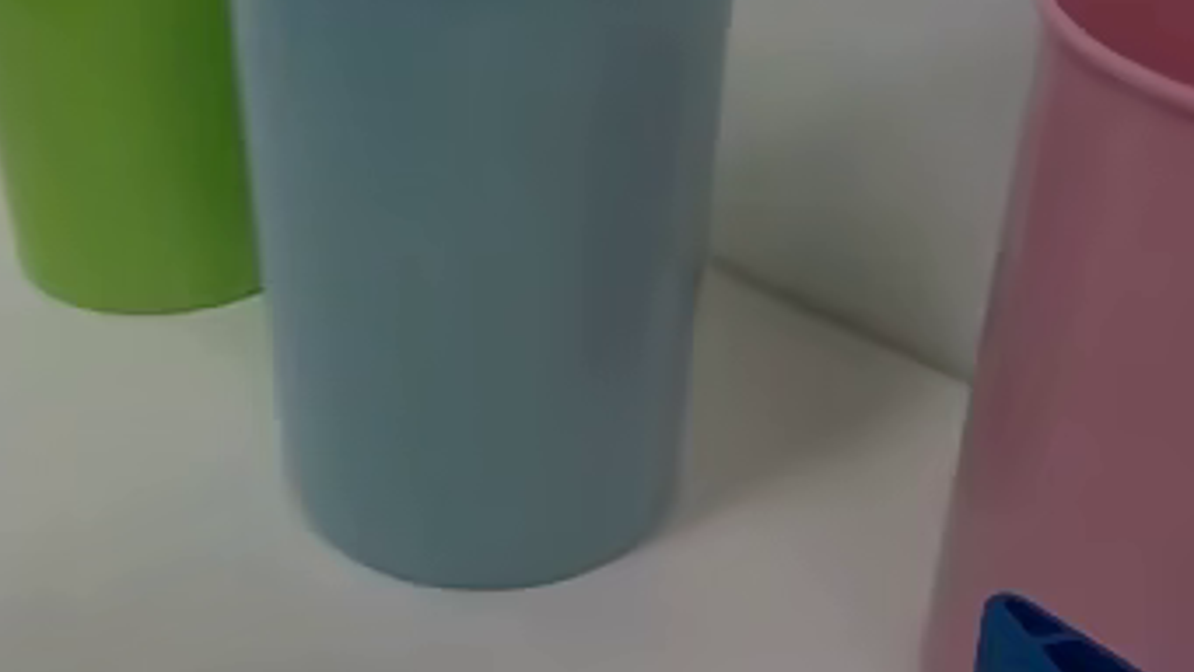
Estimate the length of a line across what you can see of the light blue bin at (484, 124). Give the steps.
Physical span ~ 14.0 cm
Opposite edges: (257, 201), (709, 201)
Span in the image = 709 - 257 = 452 px
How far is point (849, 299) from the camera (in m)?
0.602
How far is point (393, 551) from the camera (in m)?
0.468
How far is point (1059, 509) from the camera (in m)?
0.337
